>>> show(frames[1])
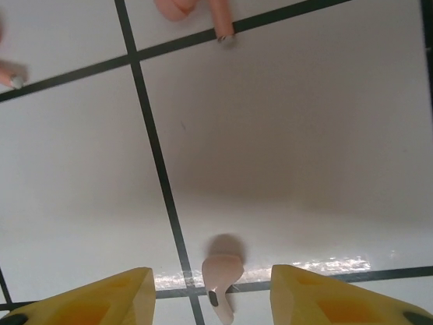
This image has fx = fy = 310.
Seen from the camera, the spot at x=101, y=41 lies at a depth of 11.9 centimeters.
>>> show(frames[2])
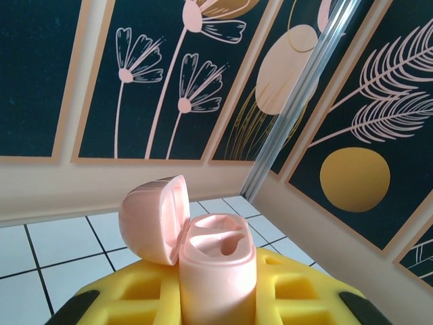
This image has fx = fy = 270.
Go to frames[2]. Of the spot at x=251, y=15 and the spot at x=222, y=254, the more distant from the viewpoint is the spot at x=251, y=15.
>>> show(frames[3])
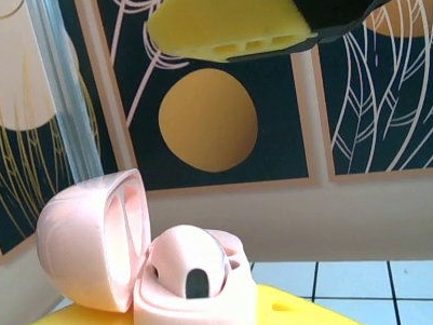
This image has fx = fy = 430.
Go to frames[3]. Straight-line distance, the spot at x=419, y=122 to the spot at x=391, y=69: 8.9 centimeters.
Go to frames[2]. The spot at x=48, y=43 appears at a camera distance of 36.6 centimeters.
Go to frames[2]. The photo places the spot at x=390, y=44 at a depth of 65.9 centimeters.
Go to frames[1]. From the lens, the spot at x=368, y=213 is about 11.3 centimeters away.
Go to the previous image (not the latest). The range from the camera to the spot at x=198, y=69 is 54.8 centimeters.
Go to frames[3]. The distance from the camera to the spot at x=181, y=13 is 16.5 centimeters.
